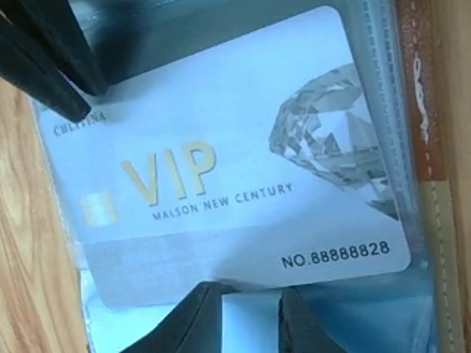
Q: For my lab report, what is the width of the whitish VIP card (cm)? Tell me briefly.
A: Roughly 5.3 cm.
